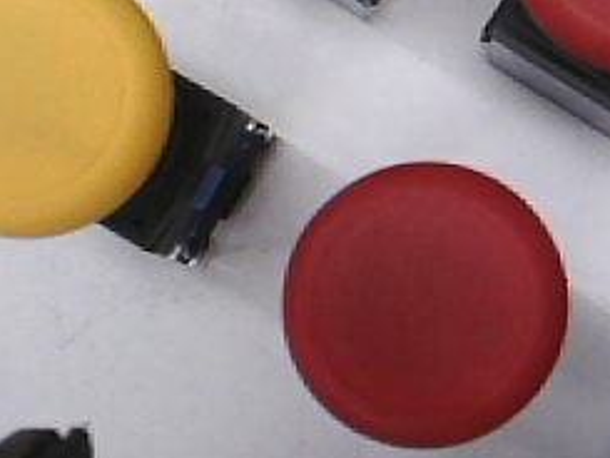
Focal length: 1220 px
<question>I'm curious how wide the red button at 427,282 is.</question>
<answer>~3.7 cm</answer>
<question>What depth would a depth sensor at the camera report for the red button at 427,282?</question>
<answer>~16.1 cm</answer>
